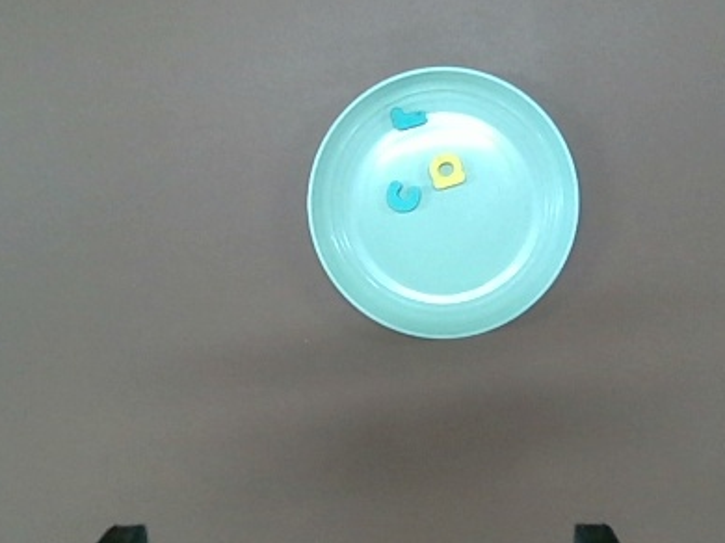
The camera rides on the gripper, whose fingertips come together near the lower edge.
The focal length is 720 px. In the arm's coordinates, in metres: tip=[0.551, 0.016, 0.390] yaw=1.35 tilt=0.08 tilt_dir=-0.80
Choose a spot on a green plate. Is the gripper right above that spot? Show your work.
Green plate: pixel (460, 270)
Where the gripper would land: (419, 268)
Gap right in the picture ≈ 0.030 m
Gap up in the picture ≈ -0.002 m
Picture right, in the arm's axes = (cos(yaw), sin(yaw)) = (cos(1.35), sin(1.35)) = (0.219, 0.976)
Picture up, in the arm's axes = (-sin(yaw), cos(yaw)) = (-0.976, 0.219)
Move = gap right × picture right + gap up × picture up = 0.030 × (0.219, 0.976) + (-0.002) × (-0.976, 0.219) = (0.009, 0.029) m
Goal = tip + move = (0.551, 0.016) + (0.009, 0.029) = (0.560, 0.045) m
Length of the move = √(0.009² + 0.029²) = 0.030 m
Lined up (within 0.02 m)? 0.030 ≥ 0.02, so no
